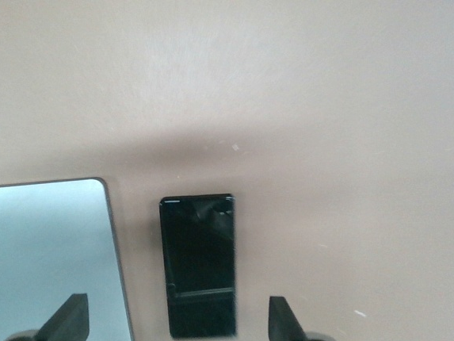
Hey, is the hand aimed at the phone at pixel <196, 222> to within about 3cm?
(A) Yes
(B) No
A
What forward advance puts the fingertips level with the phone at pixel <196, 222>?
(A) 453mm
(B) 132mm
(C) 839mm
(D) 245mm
B
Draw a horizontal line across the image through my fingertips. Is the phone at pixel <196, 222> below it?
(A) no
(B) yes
A
